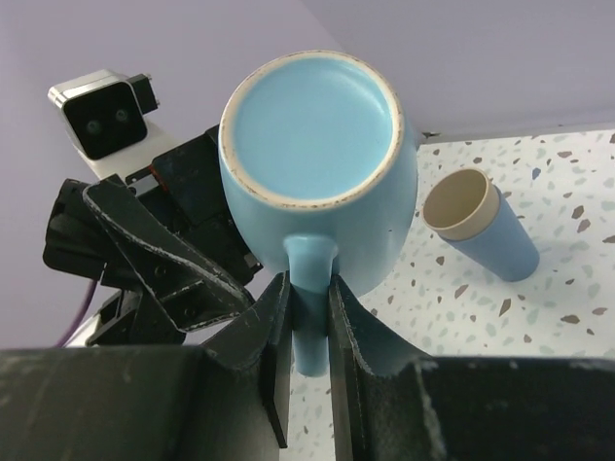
closer one (pixel <528, 235>, the mug at pixel <317, 144>): The mug at pixel <317, 144>
depth at pixel <171, 59>: 24.7 inches
measured depth of pixel <263, 429>: 2.6 inches
depth to pixel <316, 98>: 4.8 inches
front-most of pixel <546, 92>, pixel <209, 64>: Pixel <546, 92>
camera depth of pixel <133, 60>: 23.6 inches
